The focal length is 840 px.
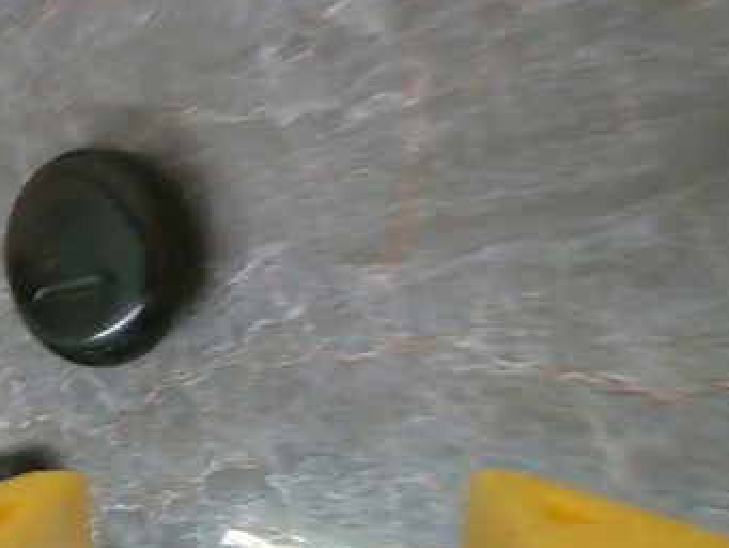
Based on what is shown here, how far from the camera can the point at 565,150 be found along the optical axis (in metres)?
0.150

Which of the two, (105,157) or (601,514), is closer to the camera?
(601,514)

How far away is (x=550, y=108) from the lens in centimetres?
15.0

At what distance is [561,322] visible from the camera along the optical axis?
154mm

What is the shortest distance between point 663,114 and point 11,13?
160 mm

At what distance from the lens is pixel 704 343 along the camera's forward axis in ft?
0.475

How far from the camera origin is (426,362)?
16.6 centimetres

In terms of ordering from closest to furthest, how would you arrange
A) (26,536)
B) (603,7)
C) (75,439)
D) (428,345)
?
1. (26,536)
2. (603,7)
3. (428,345)
4. (75,439)

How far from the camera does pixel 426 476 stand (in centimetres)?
16.8

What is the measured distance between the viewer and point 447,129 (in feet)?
0.521

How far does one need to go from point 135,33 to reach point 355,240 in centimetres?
7.4

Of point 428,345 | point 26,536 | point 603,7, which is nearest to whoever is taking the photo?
point 26,536

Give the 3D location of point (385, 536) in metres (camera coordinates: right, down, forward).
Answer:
(0.004, 0.052, 0.173)

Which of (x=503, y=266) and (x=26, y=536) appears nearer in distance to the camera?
(x=26, y=536)

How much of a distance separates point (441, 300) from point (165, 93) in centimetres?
7.9

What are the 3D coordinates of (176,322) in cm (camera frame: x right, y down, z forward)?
(-4.3, 1.1, 19.0)

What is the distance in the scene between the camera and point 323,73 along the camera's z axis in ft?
0.552

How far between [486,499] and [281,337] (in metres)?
0.096

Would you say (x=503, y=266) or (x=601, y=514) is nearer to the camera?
(x=601, y=514)

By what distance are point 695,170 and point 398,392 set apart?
6.8cm

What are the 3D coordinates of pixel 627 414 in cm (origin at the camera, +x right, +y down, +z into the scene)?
(4.4, 2.3, 15.1)

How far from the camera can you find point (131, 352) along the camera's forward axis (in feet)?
0.583
